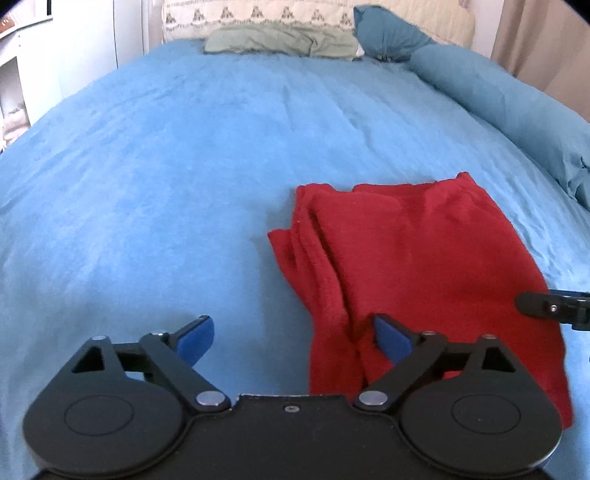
I want to know how far the surface at (281, 362) is from the camera. Tell me briefly.

Estimated at 147 mm.

Is the surface at (421, 200) less than 100 mm out from the lens? True or false?

false

What's the depth of the surface at (270, 328) in this frame? Tell me briefly.

Depth: 160 mm.

Judging by depth only, is the surface at (82, 279) nearer to the viewer than the surface at (165, 211)? True or false?

true

What's the depth to the surface at (386, 204)? Tell me briefly.

204 mm or so.

